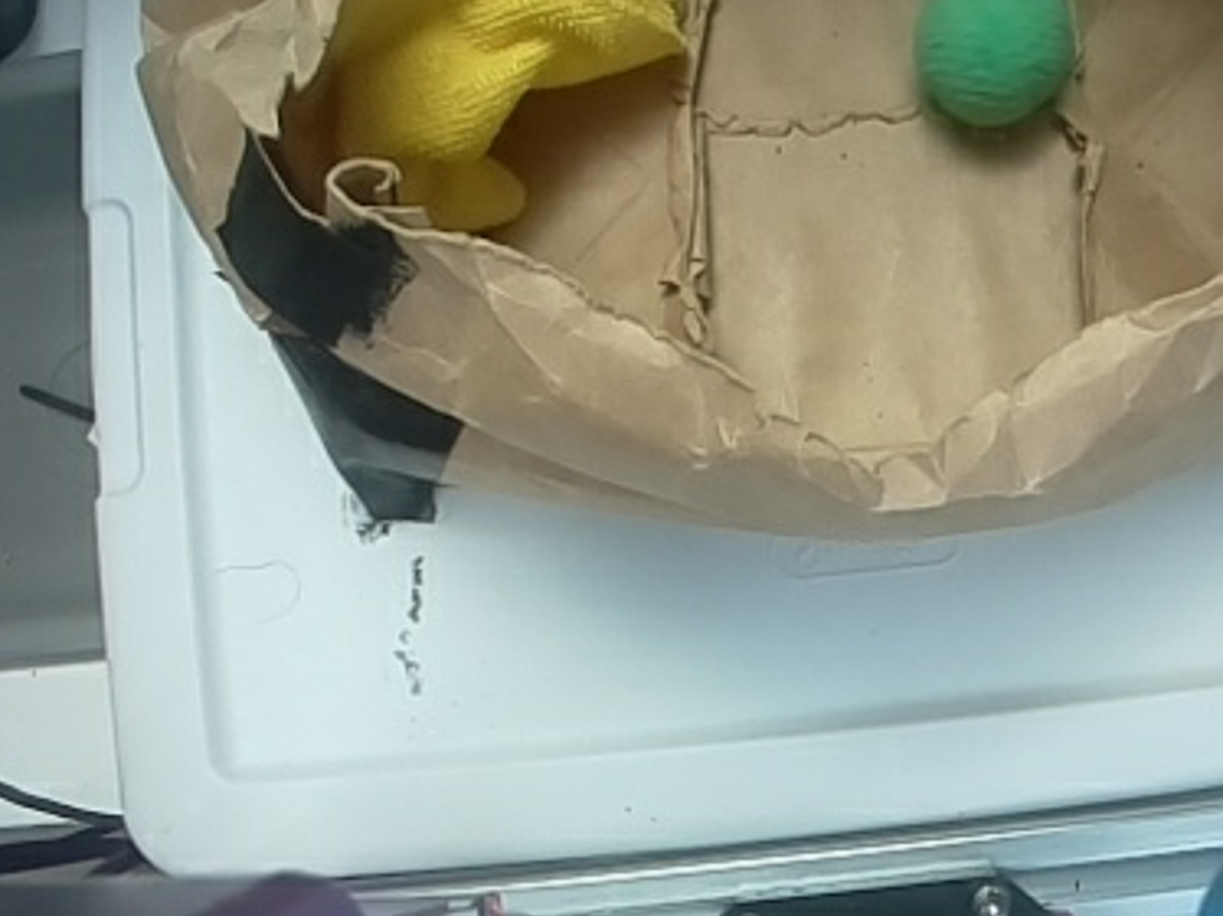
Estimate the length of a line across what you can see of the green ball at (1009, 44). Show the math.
Physical size ≈ 4.4 cm
Edge pixels: (913, 44), (1077, 44)
Apparent size = 1077 - 913 = 164 px
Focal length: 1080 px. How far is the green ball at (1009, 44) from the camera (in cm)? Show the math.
Distance from the camera = focal length · physical size / apparent size = 1080 · 4.4 / 164 = 29.0 cm
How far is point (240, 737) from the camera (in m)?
0.30
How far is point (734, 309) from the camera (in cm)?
29.7
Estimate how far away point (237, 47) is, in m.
0.18
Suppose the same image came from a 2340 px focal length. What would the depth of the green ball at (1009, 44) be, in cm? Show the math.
Distance from the camera = focal length · physical size / apparent size = 2340 · 4.4 / 164 = 62.8 cm
